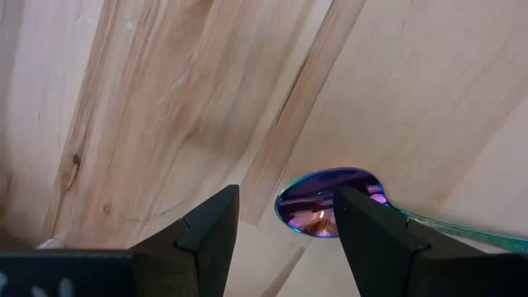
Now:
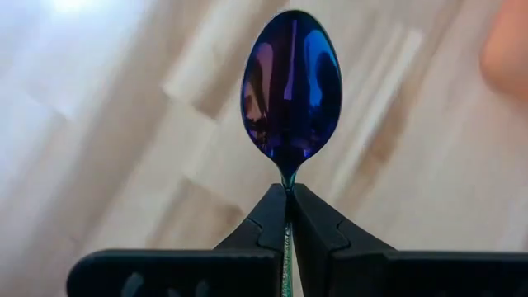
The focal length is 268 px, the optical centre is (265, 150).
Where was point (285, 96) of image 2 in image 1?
moved
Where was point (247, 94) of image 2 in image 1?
moved
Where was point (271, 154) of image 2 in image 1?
moved
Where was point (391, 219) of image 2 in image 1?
out of view
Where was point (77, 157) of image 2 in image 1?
out of view
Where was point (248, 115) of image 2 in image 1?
moved
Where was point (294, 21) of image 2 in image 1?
moved
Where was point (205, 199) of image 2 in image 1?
out of view
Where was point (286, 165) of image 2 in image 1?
moved
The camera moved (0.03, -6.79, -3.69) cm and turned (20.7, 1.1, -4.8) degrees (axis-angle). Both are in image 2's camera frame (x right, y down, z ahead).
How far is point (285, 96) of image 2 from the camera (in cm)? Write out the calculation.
Same point in image 1: it moved, so can't triangulate
Depth by eye: about 9.4 cm
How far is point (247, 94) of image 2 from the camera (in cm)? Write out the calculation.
Same point in image 1: it moved, so can't triangulate
Depth by eye: about 9.9 cm
